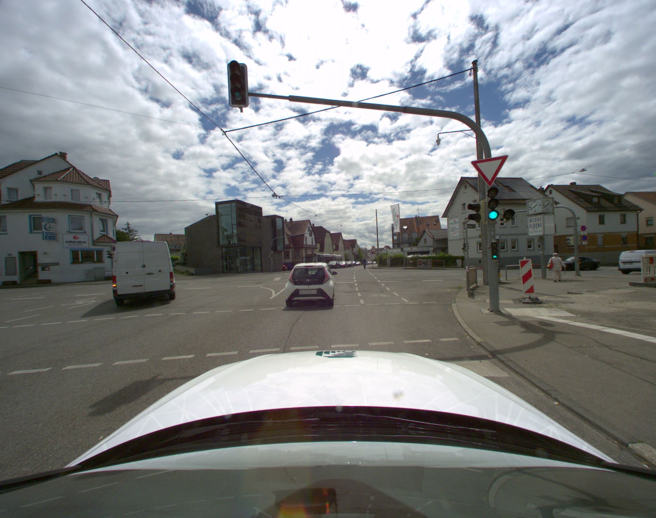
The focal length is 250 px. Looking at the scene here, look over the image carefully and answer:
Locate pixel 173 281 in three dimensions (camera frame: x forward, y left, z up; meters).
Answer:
(9.81, 6.36, -0.94)

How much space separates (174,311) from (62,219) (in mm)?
28067

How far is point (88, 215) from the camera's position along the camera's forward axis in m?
26.0

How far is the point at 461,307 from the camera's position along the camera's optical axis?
23.9ft

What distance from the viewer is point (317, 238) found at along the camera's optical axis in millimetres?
67007

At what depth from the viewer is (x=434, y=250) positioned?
150 feet

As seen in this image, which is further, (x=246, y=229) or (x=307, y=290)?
(x=246, y=229)

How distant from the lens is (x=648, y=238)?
3879cm

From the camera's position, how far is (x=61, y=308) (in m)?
10.2

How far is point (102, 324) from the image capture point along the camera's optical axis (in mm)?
6672

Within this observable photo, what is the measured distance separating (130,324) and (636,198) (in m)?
64.7

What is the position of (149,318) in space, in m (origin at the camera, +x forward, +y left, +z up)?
(7.13, 5.33, -1.75)

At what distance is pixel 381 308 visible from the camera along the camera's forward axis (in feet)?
25.5

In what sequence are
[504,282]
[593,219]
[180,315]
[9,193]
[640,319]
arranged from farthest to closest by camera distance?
[593,219]
[9,193]
[504,282]
[180,315]
[640,319]

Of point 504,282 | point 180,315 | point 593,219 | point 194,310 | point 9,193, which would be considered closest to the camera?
point 180,315

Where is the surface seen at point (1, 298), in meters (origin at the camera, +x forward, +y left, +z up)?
(14.23, 19.19, -2.33)

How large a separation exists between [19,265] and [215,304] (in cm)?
3026

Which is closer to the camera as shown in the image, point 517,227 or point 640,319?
point 640,319

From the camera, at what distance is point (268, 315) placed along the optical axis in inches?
279

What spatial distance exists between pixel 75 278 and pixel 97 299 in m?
19.8

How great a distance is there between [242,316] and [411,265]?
31649 millimetres

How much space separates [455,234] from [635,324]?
121 feet

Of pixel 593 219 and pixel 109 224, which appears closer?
pixel 109 224
